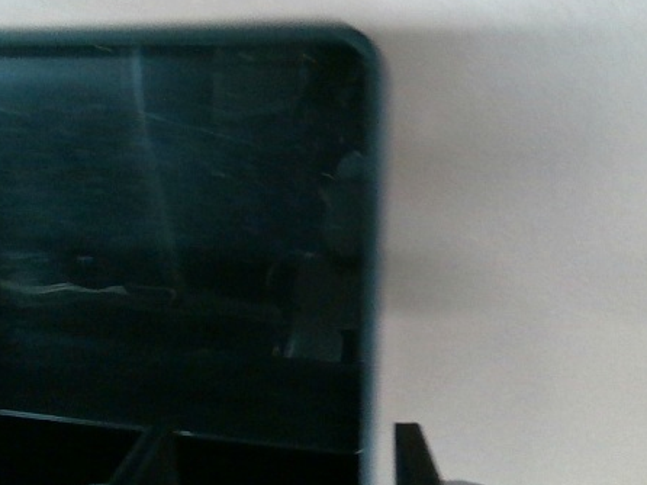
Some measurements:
Along the camera's viewing axis, pixel [531, 285] is 261 mm out.
Pixel [322, 267] has a depth from the camera of 279 mm.
The segment joining pixel [28, 362] and pixel [488, 410] has a length of 268 mm.
